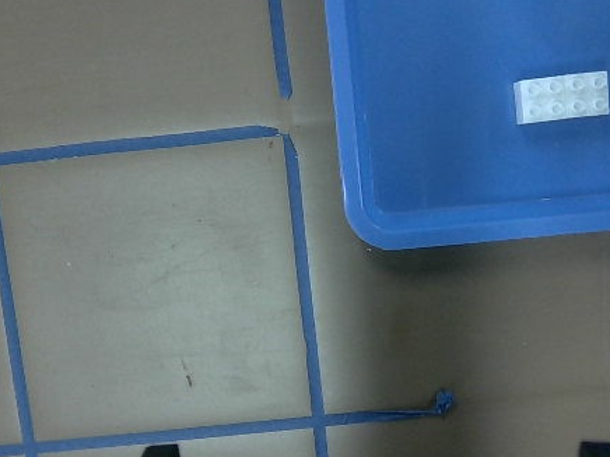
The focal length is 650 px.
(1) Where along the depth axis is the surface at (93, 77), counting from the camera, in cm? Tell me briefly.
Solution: The surface at (93, 77) lies at roughly 51.0 centimeters from the camera.
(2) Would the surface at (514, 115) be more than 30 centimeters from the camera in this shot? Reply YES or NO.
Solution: YES.
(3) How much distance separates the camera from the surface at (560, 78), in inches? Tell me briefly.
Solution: The camera is separated from the surface at (560, 78) by 18.6 inches.
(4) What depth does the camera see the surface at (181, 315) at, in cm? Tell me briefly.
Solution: From where the picture was taken, the surface at (181, 315) is about 53.1 centimeters away.
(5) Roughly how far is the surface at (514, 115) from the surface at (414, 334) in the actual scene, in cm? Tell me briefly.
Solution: distance from the surface at (514, 115) to the surface at (414, 334) is roughly 19.1 centimeters
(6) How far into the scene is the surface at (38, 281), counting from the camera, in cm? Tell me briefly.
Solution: The surface at (38, 281) sits 53.3 centimeters from the camera.
